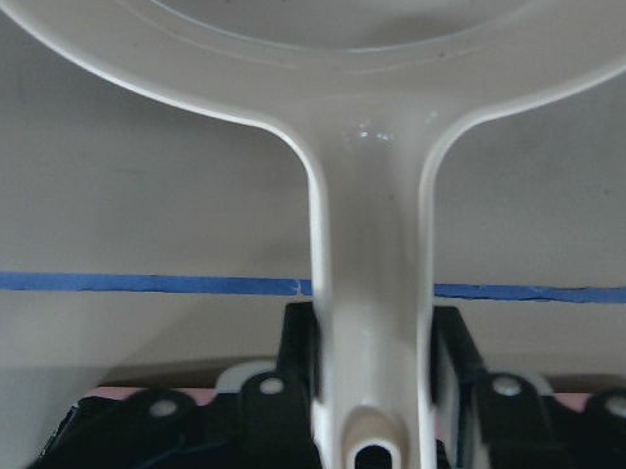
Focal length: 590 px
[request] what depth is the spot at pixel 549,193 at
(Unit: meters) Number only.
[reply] 0.254
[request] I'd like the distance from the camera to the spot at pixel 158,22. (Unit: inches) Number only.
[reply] 7.0
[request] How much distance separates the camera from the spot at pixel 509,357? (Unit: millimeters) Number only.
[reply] 290
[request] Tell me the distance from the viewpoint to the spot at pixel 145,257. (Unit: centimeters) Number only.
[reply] 26.3
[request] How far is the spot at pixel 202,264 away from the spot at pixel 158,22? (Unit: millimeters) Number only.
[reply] 117
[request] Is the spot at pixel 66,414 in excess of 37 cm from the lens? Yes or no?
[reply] no
